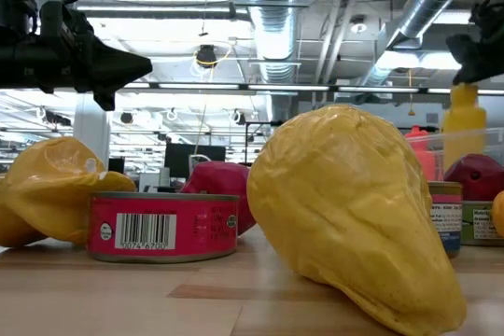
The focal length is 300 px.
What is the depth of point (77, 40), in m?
0.39
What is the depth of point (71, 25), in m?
0.41
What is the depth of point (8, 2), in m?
0.39
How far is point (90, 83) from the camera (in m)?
0.43
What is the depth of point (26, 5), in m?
0.42
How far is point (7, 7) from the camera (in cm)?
39.0
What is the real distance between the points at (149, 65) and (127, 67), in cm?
3.0
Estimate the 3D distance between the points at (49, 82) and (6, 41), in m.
0.09
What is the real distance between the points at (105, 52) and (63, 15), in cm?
7.5
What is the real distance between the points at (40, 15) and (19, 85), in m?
0.12
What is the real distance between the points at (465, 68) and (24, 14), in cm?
65.3
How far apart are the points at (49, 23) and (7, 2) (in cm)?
12.6
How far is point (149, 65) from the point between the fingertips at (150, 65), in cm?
1.0
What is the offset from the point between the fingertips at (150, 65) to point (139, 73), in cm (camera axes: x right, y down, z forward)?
-1.6, 1.1, -0.1
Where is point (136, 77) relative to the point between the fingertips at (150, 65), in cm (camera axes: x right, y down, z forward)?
-2.0, 1.7, -0.1
